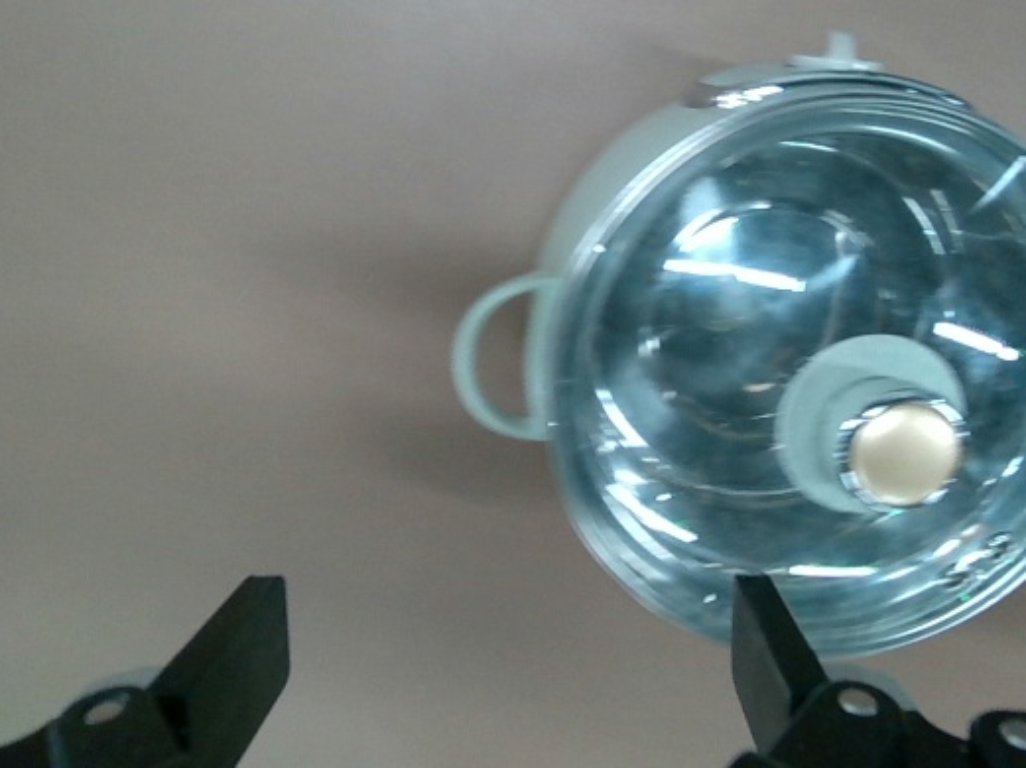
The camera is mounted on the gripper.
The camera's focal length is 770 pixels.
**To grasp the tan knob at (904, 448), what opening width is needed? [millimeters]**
Somewhere near 39 mm.

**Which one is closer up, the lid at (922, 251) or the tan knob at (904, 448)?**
The tan knob, it seems.

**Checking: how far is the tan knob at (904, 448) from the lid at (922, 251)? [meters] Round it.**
I'd say 0.14 m.

